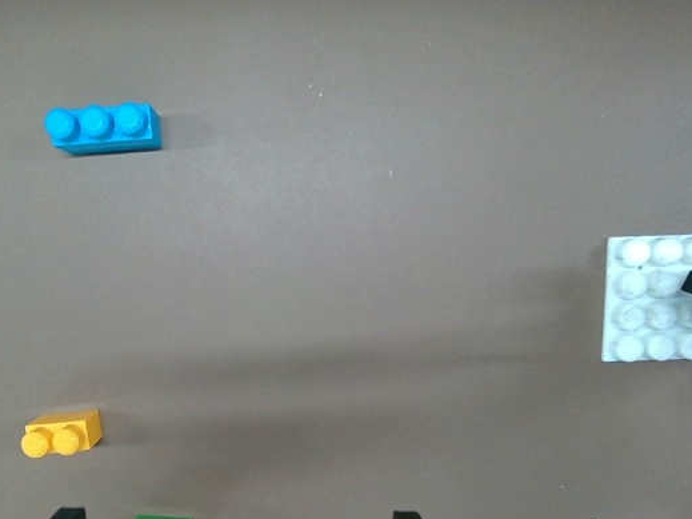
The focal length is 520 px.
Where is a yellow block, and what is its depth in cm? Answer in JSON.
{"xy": [71, 432], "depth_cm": 50.0}
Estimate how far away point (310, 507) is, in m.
0.561
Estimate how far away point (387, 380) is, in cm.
54.1
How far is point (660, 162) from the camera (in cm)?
50.8
